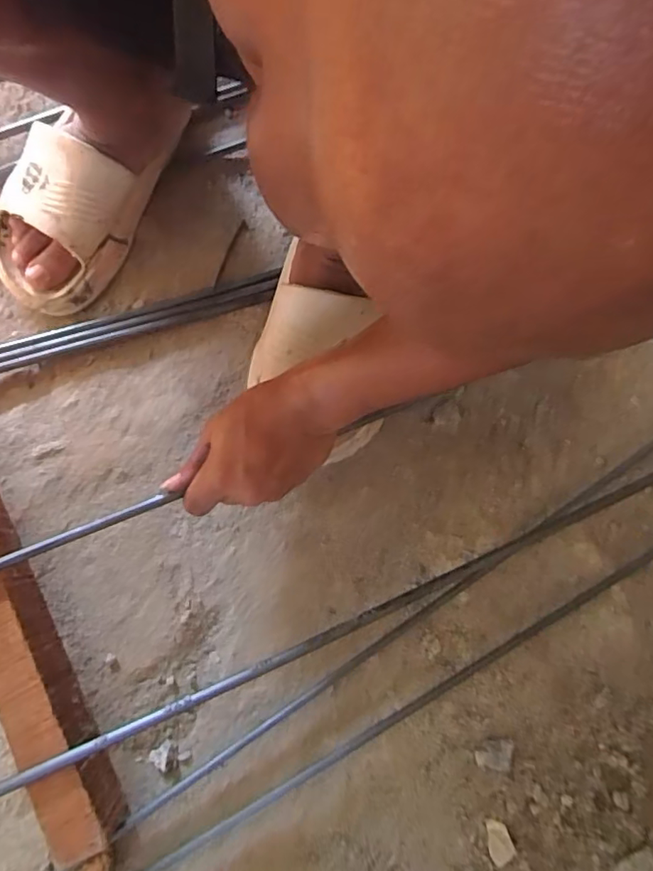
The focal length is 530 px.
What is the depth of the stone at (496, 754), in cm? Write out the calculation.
Endpoints: (474, 756), (513, 756)
Actual span ≈ 3.1 cm
Apparent span = 513 - 474 = 39 px
Depth = focal length × actual span / apparent span = 530 × 3.1 / 39 = 42.1 cm
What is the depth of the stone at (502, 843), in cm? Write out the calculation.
Endpoints: (488, 818), (506, 865)
Actual span ≈ 3.8 cm
Apparent span = √((506 - 488)² + (865 - 818)²) = 50 px
Depth = focal length × actual span / apparent span = 530 × 3.8 / 50 = 40.3 cm
